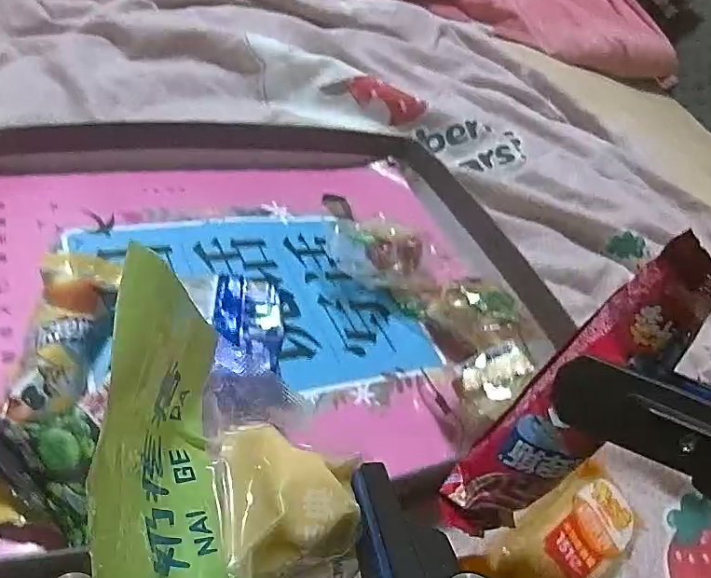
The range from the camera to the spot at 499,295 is 11.6 inches.
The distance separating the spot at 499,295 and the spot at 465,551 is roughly 5.2 inches.
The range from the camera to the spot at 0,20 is 14.4 inches.
